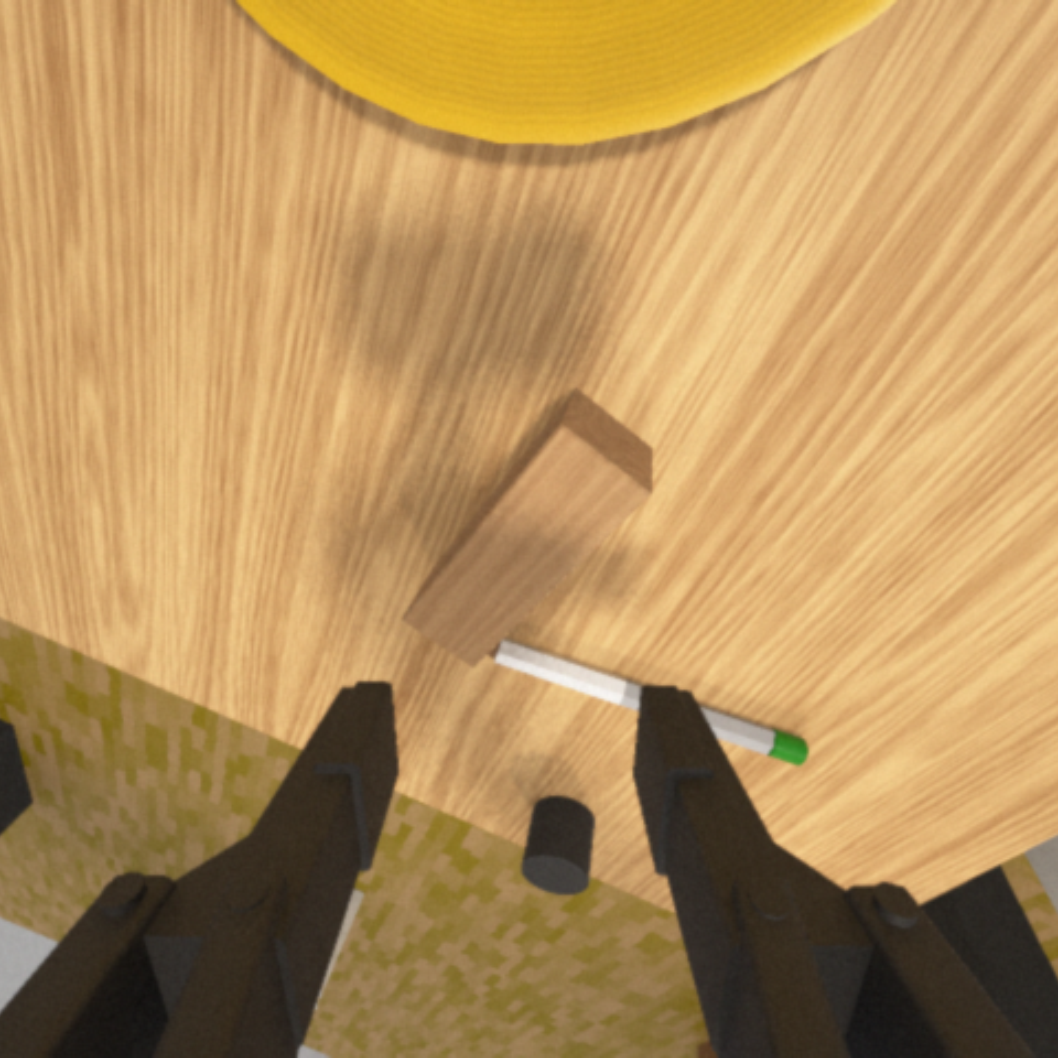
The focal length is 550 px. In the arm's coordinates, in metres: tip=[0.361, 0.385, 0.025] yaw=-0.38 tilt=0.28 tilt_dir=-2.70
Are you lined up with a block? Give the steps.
Block: at (534, 530)
Spot straight below the gripper: (559, 566)
Offset right in the picture ≈ -0.008 m
Offset up in the picture ≈ 0.012 m
Picture right, in the arm's axes = (cos(yaw), sin(yaw)) = (cos(-0.38), sin(-0.38)) = (0.929, -0.371)
Picture up, in the arm's axes = (-sin(yaw), cos(yaw)) = (0.371, 0.929)
Move = offset right × picture right + offset up × picture up = -0.008 × (0.929, -0.371) + 0.012 × (0.371, 0.929) = (-0.003, 0.014) m
New position = tip + move = (0.361, 0.385) + (-0.003, 0.014) = (0.358, 0.399) m
Distance to move = √((-0.003)² + 0.014²) = 0.014 m
Lined up (within 0.02 m)? 0.014 < 0.02, so yes
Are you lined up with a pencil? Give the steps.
Pencil: at (629, 697)
Spot straight below the gripper: (559, 566)
Offset right in the picture ≈ 0.027 m
Offset up in the picture ≈ -0.074 m
Picture right, in the arm's axes = (cos(yaw), sin(yaw)) = (cos(-0.38), sin(-0.38)) = (0.929, -0.371)
Picture up, in the arm's axes = (-sin(yaw), cos(yaw)) = (0.371, 0.929)
Move = offset right × picture right + offset up × picture up = 0.027 × (0.929, -0.371) + (-0.074) × (0.371, 0.929) = (-0.002, -0.079) m
New position = tip + move = (0.361, 0.385) + (-0.002, -0.079) = (0.359, 0.306) m
Distance to move = √((-0.002)² + (-0.079)²) = 0.079 m
Lined up (within 0.02 m)? 0.079 ≥ 0.02, so no
